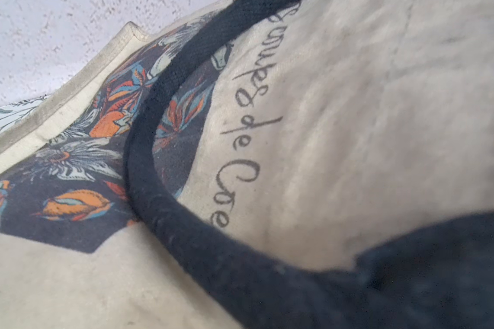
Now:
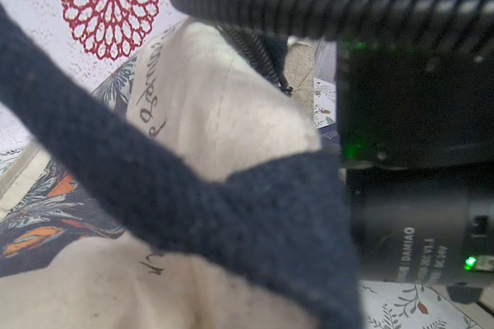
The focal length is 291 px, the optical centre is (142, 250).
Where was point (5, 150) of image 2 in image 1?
[18, 99]
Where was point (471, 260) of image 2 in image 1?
moved
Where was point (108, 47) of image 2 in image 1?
out of view
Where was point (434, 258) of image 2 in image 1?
moved
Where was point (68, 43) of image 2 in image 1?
out of view
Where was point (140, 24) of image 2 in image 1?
out of view
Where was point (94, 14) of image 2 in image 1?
out of view
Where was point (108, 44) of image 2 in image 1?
out of view
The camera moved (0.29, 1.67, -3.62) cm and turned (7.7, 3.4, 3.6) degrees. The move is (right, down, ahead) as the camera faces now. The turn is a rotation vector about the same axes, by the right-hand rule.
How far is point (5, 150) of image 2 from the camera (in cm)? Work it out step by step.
Same point in image 1: (18, 99)
Lens distortion: small, but non-square pixels can throw off triangulation
Depth ≈ 49.1 cm
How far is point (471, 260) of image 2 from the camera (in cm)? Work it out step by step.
Same point in image 1: it moved, so can't triangulate
Depth ≈ 10.1 cm
